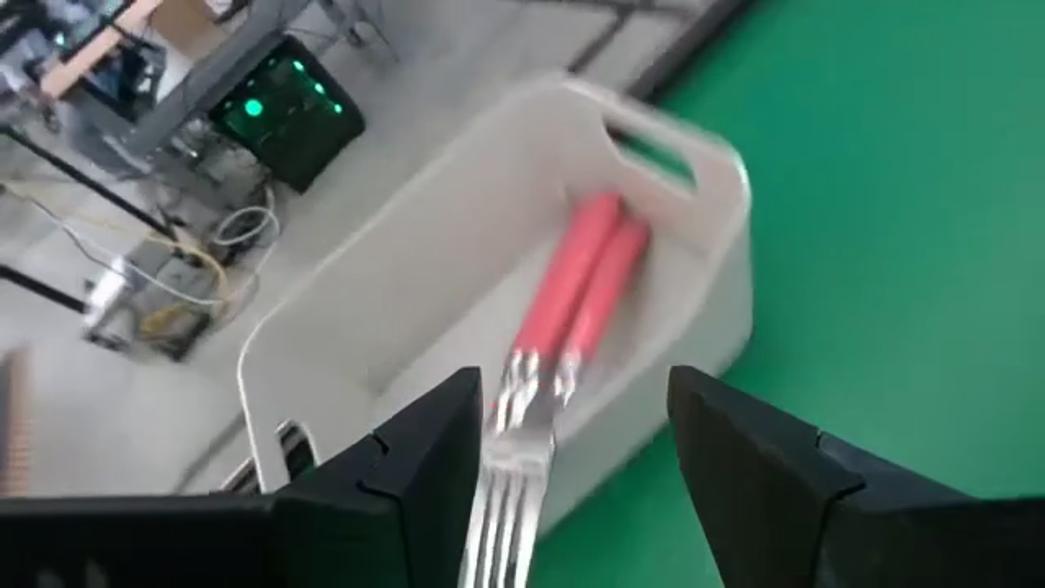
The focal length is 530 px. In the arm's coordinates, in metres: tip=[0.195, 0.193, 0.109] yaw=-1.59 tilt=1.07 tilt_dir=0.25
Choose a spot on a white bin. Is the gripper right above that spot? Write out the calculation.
White bin: at (404, 311)
Where the gripper would land: (693, 528)
Offset right in the picture ≈ -0.123 m
Offset up in the picture ≈ 0.114 m
Picture right, in the arm's axes = (cos(yaw), sin(yaw)) = (cos(-1.59), sin(-1.59)) = (-0.019, -1.000)
Picture up, in the arm's axes = (-sin(yaw), cos(yaw)) = (1.000, -0.019)
Move = offset right × picture right + offset up × picture up = -0.123 × (-0.019, -1.000) + 0.114 × (1.000, -0.019) = (0.116, 0.121) m
New position = tip + move = (0.195, 0.193) + (0.116, 0.121) = (0.311, 0.314) m
Distance to move = √(0.116² + 0.121²) = 0.168 m
Lined up (within 0.02 m)? 0.168 ≥ 0.02, so no
